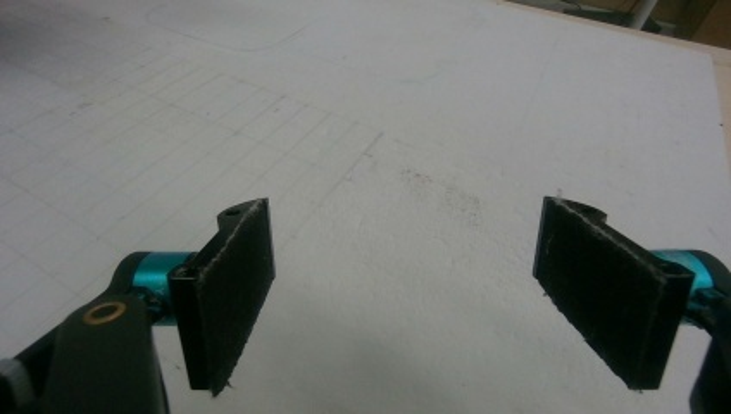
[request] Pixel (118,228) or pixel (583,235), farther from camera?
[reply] pixel (118,228)
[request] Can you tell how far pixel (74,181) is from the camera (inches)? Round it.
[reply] 8 inches
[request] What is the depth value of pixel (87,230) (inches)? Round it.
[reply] 7 inches
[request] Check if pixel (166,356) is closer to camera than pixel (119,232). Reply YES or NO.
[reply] YES
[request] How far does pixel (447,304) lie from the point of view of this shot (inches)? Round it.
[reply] 6 inches
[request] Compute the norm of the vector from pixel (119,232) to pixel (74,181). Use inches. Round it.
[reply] 2 inches
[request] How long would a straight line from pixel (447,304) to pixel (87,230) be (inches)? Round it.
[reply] 7 inches
